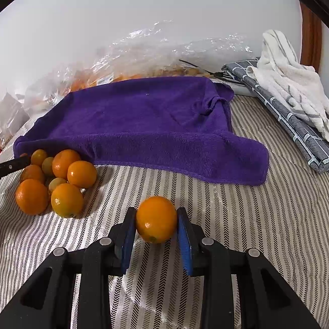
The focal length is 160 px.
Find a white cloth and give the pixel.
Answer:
(293, 83)

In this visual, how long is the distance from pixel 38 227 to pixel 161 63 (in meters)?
0.402

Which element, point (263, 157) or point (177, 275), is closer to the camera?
point (177, 275)

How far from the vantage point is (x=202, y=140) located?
5.30 inches

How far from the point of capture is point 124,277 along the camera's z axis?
3.58 inches

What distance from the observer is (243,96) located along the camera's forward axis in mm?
287

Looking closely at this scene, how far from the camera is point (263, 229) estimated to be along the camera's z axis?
106mm

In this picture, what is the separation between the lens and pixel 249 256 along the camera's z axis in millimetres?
59

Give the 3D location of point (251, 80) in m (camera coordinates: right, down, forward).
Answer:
(0.163, -0.158, 0.227)

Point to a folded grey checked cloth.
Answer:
(293, 119)

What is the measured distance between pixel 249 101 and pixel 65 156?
1.106 ft

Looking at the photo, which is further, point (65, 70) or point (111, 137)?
point (65, 70)

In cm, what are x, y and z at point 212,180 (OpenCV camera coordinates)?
(4.6, 1.5, 14.5)

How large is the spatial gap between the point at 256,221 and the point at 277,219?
0.080 ft

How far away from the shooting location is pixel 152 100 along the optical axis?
0.884 feet

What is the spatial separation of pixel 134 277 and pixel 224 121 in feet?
0.548

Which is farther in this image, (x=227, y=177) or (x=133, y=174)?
(x=133, y=174)

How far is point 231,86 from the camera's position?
278 millimetres

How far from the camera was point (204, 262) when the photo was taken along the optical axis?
2.47 inches
